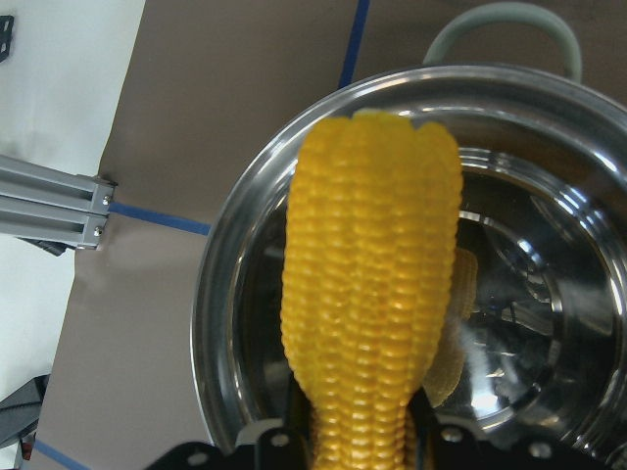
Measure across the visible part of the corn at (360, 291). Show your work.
Physical size ≈ 5.2 cm
Endpoints: (283, 285), (448, 299)
Size in pixels = √((448 − 283)² + (299 − 285)²) = 166 px
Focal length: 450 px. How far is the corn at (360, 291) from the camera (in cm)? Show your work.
Depth = focal length × physical size ÷ size in pixels = 450 × 5.2 ÷ 166 = 14.1 cm
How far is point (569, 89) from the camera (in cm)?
19.5
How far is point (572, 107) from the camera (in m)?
0.197
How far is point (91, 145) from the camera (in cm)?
47.6
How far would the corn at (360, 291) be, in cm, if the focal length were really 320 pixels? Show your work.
Depth = focal length × physical size ÷ size in pixels = 320 × 5.2 ÷ 166 = 10.0 cm
